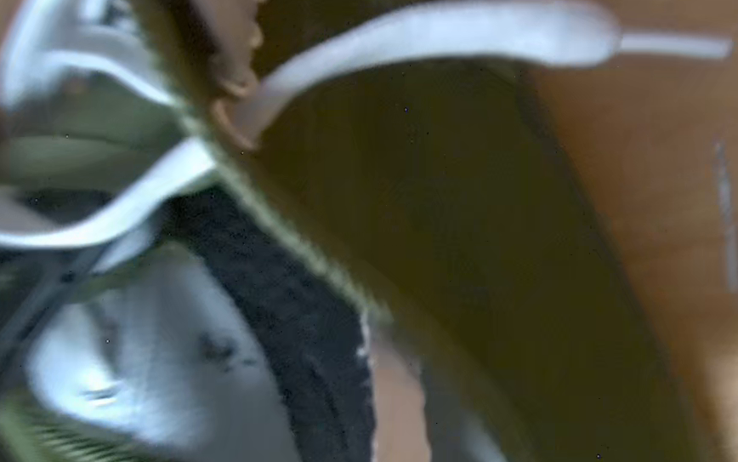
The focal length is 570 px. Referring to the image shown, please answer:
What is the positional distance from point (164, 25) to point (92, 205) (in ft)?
0.11

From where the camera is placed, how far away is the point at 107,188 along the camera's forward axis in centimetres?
10.4

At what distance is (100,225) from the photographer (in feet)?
0.32

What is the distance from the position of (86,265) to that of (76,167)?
0.073 ft

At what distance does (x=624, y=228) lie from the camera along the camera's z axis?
0.14 meters

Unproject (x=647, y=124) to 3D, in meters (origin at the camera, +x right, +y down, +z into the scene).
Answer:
(0.063, -0.022, 0.131)

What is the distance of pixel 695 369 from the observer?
129 millimetres

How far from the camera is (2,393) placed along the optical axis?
113 millimetres

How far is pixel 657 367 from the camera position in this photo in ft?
0.41

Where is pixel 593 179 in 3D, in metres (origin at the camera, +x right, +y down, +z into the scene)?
(0.055, -0.011, 0.139)

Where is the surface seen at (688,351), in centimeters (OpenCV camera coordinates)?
(7.5, 2.7, 13.0)

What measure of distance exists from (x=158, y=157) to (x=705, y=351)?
0.12 meters

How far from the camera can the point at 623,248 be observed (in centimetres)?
13.7

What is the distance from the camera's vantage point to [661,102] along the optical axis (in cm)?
12.9

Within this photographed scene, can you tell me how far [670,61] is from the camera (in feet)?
0.42
